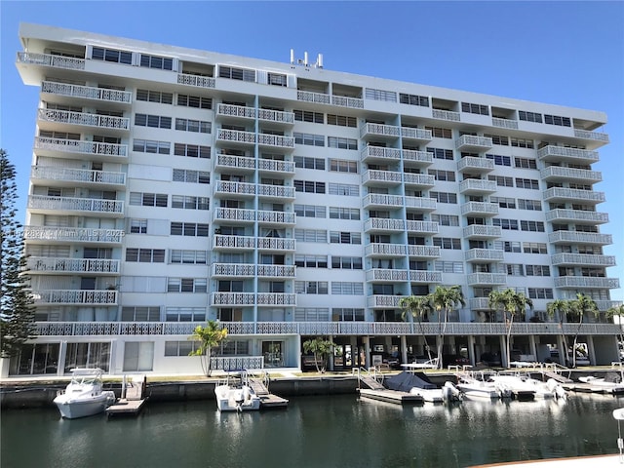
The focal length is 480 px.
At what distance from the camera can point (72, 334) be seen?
38.1m

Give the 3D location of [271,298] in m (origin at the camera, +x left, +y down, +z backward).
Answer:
(3.68, 5.90, -44.06)

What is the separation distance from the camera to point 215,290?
4409cm

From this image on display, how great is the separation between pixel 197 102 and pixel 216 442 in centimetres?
3449

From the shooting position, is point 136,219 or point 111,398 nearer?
point 111,398

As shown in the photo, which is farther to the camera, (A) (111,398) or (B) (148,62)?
(B) (148,62)

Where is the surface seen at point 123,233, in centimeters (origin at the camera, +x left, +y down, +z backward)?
(1647, -4, -4228)

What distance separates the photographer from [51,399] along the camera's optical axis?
32.6 meters

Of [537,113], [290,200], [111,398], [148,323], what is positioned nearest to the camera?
[111,398]

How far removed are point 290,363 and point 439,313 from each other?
51.2 ft

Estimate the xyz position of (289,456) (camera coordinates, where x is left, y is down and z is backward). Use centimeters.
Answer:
(102, 996, -2166)

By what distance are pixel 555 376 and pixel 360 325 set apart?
18048 millimetres

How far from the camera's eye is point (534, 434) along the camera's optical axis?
25.5m

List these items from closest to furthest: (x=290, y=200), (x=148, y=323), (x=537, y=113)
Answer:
(x=148, y=323)
(x=290, y=200)
(x=537, y=113)

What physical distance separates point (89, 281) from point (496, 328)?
39.3 m

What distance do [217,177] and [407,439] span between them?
100 ft

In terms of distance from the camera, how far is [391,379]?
39.6 meters

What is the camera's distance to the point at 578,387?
42031 mm

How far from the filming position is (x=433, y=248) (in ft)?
166

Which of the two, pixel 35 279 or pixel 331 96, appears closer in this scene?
pixel 35 279

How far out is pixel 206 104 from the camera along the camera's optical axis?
4866cm

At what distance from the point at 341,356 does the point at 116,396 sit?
22.0m

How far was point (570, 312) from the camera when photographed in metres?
51.9
